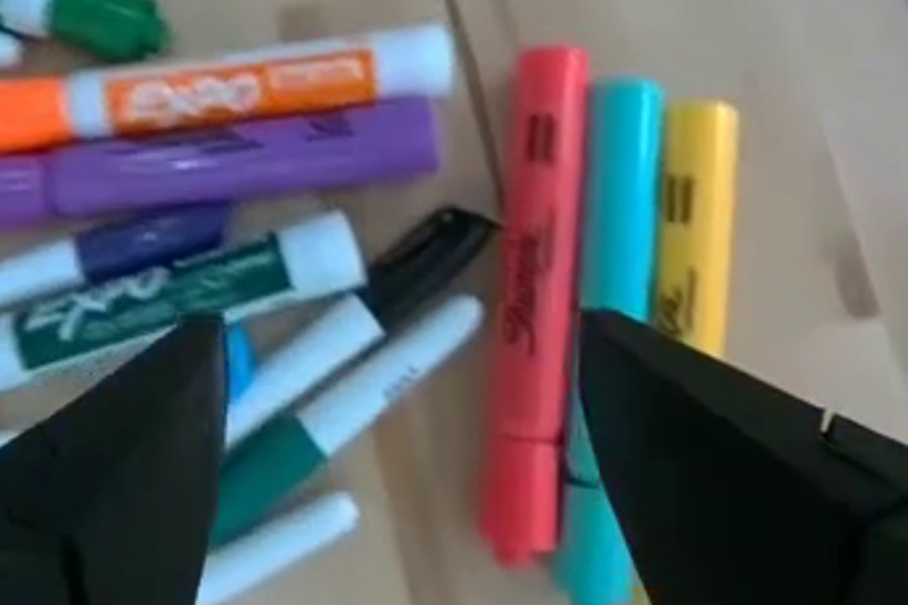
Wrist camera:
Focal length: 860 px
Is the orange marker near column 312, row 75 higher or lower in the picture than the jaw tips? higher
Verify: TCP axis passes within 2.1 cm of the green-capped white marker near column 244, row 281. no
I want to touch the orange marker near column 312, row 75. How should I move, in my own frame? 1.7 cm left, 1.4 cm up, 10.5 cm forward
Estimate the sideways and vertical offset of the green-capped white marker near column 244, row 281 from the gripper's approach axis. 3.2 cm left, 2.8 cm down
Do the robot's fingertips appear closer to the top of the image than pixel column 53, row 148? no
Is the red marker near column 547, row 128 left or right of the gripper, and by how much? 3.8 cm right
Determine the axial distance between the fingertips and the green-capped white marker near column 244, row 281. about 8.2 cm
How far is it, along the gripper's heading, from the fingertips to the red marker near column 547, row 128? about 10.1 cm
